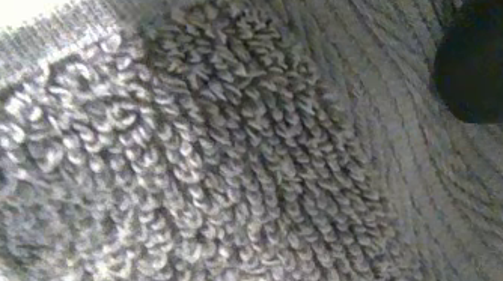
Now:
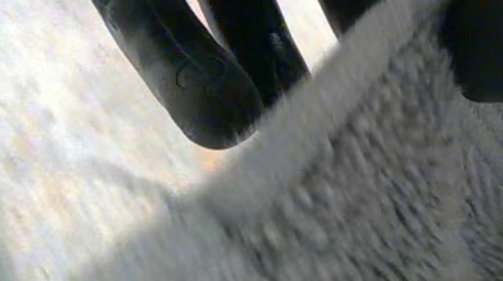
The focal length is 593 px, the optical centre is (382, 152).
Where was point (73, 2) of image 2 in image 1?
out of view
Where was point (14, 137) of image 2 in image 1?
out of view
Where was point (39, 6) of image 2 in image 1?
out of view
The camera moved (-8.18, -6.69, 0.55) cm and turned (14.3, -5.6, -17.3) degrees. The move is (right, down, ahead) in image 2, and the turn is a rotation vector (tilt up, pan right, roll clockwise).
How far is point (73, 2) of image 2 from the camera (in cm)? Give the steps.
Same point in image 1: out of view, so can't triangulate
Estimated depth ≈ 55.4 cm
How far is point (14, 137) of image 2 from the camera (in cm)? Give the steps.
Same point in image 1: out of view, so can't triangulate
Estimated depth ≈ 53.0 cm
